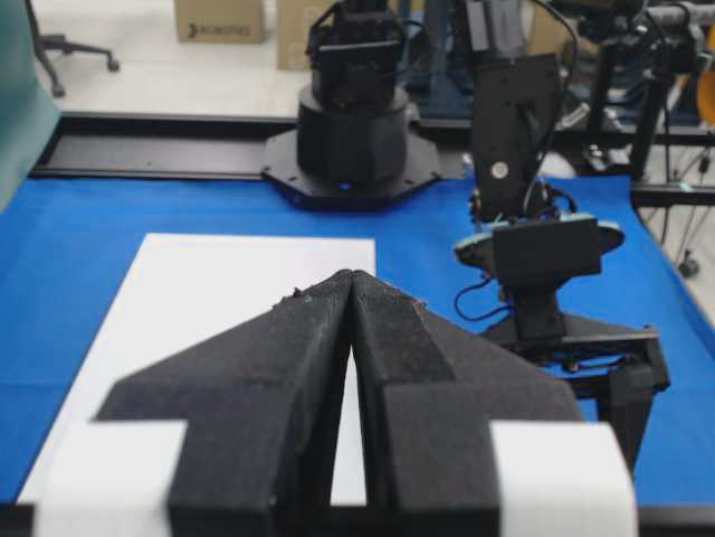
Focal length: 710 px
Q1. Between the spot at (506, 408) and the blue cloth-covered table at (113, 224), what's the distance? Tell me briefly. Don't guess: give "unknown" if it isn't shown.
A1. The distance is about 0.684 m.

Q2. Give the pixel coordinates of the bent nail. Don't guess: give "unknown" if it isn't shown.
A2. unknown

